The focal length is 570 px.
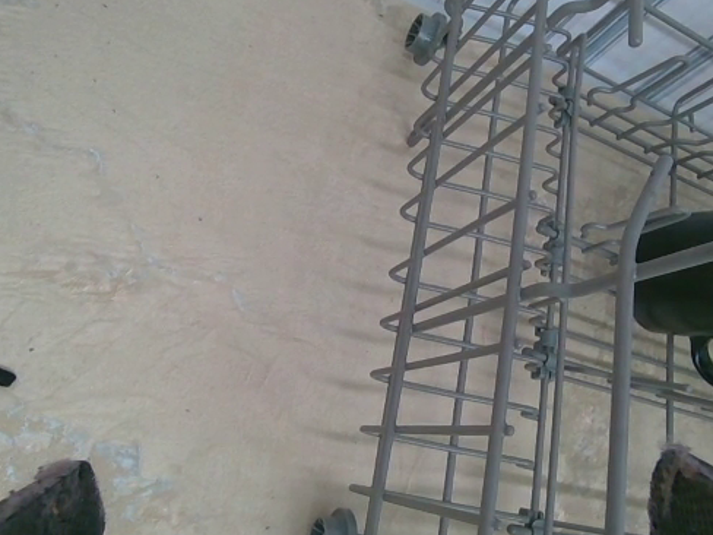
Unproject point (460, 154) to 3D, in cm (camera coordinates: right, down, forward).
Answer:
(7.5, -8.1, 41.3)

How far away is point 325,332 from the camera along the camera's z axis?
13.35 inches

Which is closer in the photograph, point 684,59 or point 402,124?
point 402,124

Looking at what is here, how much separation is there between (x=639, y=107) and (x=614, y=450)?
45.0 centimetres

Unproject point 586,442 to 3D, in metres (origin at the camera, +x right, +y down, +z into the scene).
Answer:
(0.161, 0.122, 0.389)

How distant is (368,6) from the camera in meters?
0.419

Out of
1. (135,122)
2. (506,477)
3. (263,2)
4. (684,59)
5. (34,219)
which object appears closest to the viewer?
(34,219)

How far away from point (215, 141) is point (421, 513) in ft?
0.831

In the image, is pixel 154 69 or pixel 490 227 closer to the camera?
pixel 154 69

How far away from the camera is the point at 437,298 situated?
0.369m

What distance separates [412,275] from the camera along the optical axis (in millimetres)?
288

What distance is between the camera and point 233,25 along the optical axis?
0.372m

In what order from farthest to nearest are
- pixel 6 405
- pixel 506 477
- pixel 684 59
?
pixel 684 59, pixel 506 477, pixel 6 405

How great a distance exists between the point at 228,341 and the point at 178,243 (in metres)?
0.061

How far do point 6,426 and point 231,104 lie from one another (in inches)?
8.50

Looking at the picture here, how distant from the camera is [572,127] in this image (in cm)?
40.5

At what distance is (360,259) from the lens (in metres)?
0.361

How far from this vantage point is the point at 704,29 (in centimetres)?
46.4

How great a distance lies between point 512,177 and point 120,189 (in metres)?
0.270

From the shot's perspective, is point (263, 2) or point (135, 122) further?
point (263, 2)

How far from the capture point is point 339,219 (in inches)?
14.31

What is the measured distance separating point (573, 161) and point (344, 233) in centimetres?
16.9

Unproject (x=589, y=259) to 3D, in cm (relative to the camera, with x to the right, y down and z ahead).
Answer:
(17.7, -0.6, 42.9)
